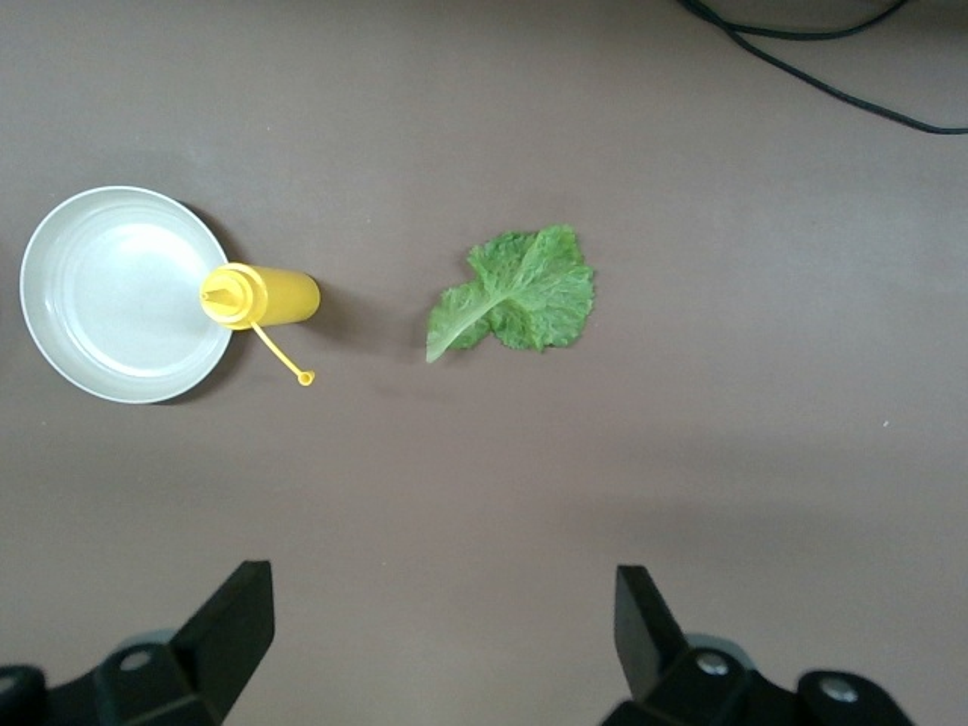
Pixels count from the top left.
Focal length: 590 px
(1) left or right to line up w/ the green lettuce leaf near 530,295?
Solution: right
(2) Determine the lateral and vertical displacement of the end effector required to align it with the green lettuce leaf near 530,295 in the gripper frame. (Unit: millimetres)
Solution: 53mm right and 80mm up
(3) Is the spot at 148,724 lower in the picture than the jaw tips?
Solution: yes
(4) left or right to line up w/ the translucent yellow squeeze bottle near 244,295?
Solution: left
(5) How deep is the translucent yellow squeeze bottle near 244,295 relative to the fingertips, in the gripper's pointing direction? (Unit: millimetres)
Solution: 251mm
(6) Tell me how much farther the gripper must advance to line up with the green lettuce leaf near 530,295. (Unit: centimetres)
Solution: 38.1cm
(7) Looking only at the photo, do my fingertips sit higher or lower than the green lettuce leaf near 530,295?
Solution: lower
